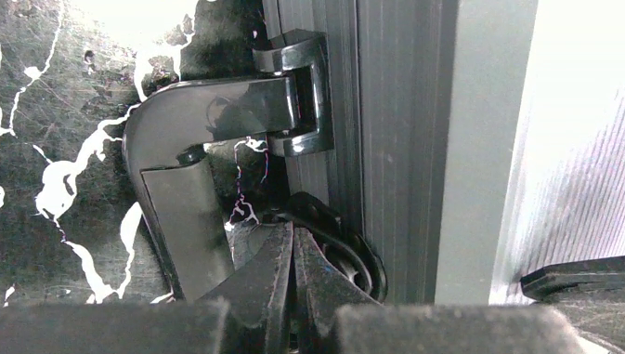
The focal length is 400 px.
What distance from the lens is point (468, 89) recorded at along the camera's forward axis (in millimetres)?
87

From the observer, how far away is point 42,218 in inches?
5.12

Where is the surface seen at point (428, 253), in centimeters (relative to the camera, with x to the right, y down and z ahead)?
(3.2, 2.1, 11.2)

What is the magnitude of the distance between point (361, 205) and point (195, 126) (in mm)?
58

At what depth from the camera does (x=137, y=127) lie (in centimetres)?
12.4

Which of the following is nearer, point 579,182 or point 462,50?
point 462,50

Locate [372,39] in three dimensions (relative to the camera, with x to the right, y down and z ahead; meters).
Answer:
(0.015, -0.034, 0.102)

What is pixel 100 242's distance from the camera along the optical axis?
0.475 feet

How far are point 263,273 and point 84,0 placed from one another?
0.097 m

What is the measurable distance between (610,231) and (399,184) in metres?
0.110

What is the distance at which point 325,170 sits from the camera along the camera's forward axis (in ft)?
0.469

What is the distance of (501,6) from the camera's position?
0.078 metres

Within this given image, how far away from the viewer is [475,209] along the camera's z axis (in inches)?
3.95

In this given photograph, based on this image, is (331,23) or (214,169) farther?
(214,169)

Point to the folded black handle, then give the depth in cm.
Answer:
[190,136], 12.4 cm

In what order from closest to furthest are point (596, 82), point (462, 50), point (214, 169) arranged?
point (462, 50), point (596, 82), point (214, 169)

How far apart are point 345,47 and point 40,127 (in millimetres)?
97

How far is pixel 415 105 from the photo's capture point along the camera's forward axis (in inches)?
3.82
